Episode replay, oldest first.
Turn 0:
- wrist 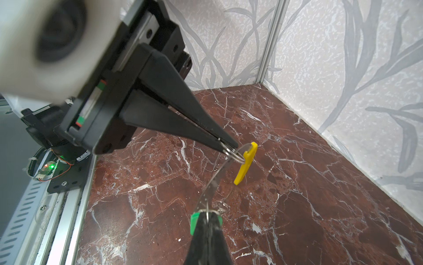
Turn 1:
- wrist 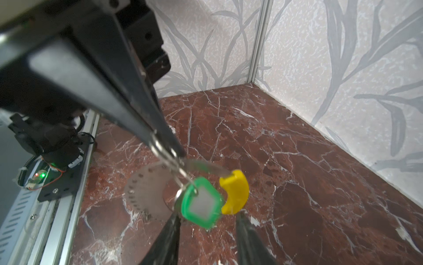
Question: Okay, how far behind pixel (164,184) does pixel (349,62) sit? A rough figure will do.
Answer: approximately 34 cm

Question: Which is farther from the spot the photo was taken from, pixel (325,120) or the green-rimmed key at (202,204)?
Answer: pixel (325,120)

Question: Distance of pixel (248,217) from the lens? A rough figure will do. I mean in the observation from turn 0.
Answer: approximately 33 cm

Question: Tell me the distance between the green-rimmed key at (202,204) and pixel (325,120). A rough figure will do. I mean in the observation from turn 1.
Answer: approximately 62 cm

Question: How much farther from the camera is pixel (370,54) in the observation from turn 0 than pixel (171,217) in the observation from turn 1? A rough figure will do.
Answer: 32 cm

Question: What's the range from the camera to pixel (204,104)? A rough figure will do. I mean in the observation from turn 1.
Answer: approximately 62 cm

